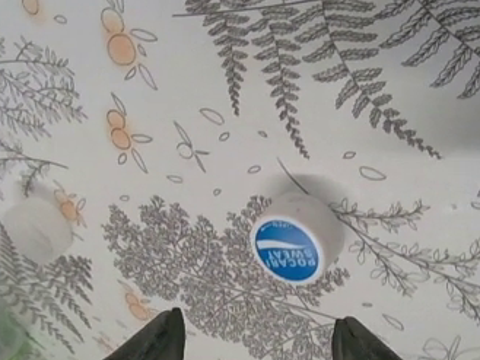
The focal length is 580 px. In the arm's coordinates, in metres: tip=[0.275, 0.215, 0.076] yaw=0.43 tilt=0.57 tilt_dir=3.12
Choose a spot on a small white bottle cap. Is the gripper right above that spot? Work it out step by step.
Small white bottle cap: pixel (298, 235)
Where the gripper would land: (353, 213)
Offset right in the image ≈ -0.012 m
Offset up in the image ≈ -0.004 m
Image right, in the arm's axes = (cos(yaw), sin(yaw)) = (cos(0.43), sin(0.43)) = (0.909, 0.417)
Image up, in the arm's axes = (-sin(yaw), cos(yaw)) = (-0.417, 0.909)
Move = offset right × image right + offset up × image up = -0.012 × (0.909, 0.417) + (-0.004) × (-0.417, 0.909) = (-0.009, -0.009) m
Goal = tip + move = (0.275, 0.215) + (-0.009, -0.009) = (0.266, 0.206) m
Distance to move = √((-0.009)² + (-0.009)²) = 0.013 m
Lined up (within 0.02 m)? 0.013 < 0.02, so yes
